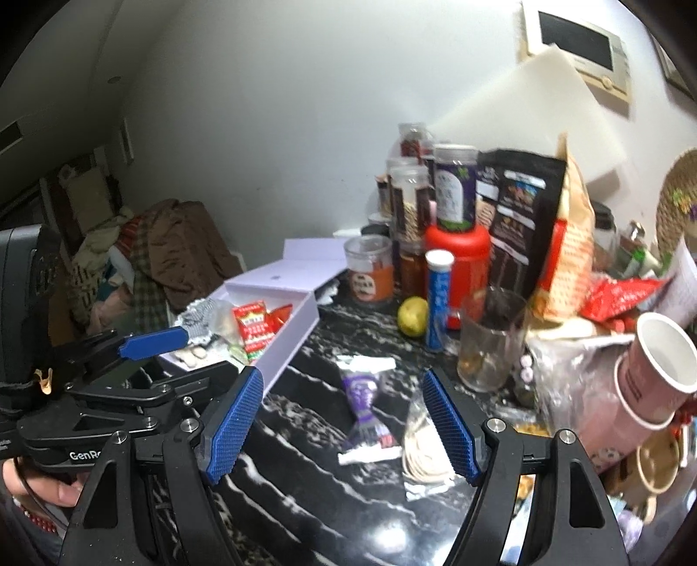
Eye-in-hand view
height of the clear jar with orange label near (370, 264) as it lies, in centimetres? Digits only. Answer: 10.9
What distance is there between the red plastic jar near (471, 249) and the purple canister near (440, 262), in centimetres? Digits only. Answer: 6.7
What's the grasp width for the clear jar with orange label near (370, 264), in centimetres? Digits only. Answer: 7.7
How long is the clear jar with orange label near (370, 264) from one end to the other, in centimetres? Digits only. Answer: 12.9
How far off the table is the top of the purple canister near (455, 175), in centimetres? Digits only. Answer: 26.7
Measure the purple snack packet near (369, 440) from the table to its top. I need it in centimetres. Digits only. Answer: 5.9
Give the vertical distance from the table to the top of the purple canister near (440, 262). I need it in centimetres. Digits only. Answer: 14.6
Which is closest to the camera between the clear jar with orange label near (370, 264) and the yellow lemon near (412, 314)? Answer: yellow lemon
